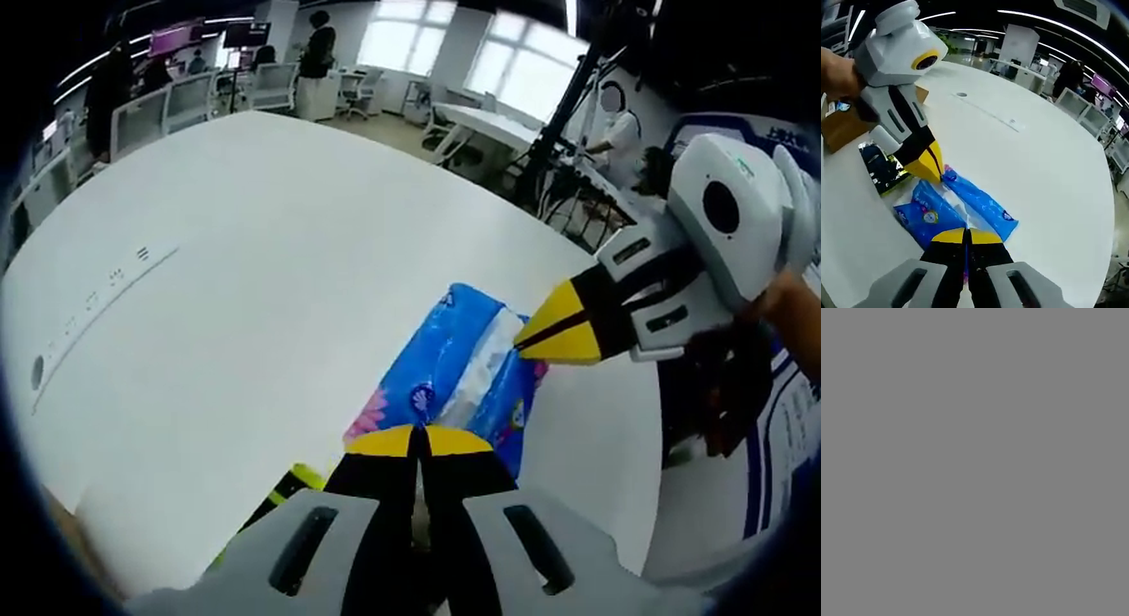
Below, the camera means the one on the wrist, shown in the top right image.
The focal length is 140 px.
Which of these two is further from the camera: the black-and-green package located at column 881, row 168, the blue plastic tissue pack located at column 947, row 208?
black-and-green package
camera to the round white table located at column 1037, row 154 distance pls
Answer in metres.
0.313
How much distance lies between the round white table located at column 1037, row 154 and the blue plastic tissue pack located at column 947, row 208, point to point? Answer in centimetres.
26.8
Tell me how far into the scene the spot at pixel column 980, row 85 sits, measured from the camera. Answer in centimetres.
62.0
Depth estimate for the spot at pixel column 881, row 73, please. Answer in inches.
2.8
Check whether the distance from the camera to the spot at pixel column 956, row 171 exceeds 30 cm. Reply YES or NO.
NO
